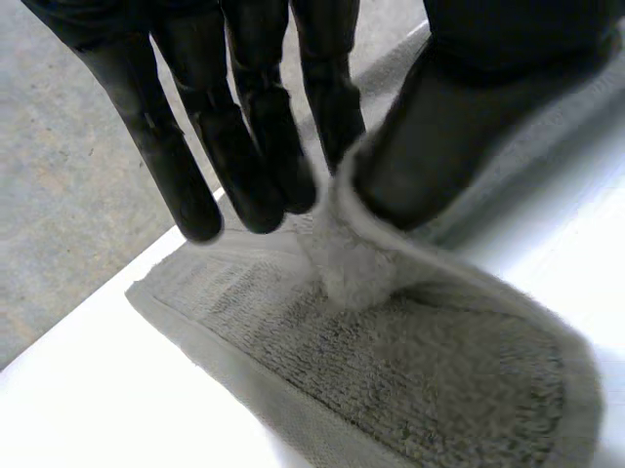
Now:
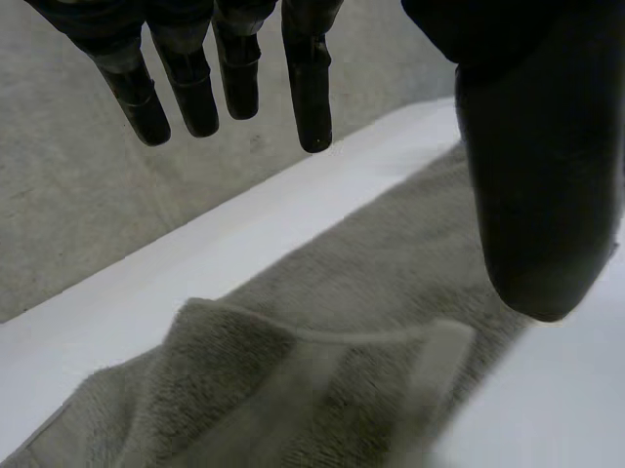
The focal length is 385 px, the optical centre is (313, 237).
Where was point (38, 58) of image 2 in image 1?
out of view
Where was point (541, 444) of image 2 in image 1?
out of view
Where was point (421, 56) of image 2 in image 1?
out of view
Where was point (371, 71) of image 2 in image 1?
out of view
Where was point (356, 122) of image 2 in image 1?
out of view
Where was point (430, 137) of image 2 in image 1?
out of view
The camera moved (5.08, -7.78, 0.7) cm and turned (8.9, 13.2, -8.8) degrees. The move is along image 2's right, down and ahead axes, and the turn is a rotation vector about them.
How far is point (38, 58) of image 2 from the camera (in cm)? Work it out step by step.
In image 1: out of view, so can't triangulate
Estimated depth ≈ 50.3 cm
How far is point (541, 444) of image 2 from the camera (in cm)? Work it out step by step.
In image 1: out of view, so can't triangulate
Estimated depth ≈ 15.7 cm
